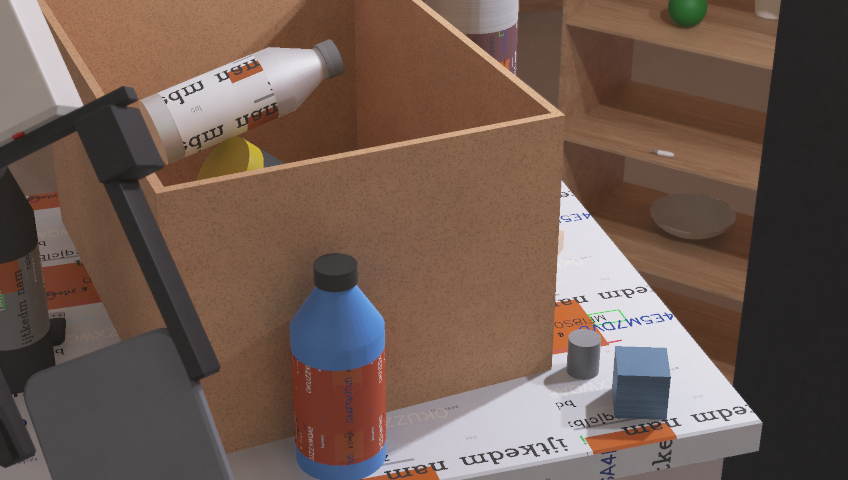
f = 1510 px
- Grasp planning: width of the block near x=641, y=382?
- 4.2 cm.
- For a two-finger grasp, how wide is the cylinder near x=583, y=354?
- 2.5 cm.
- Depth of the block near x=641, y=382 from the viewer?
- 111.7 cm.
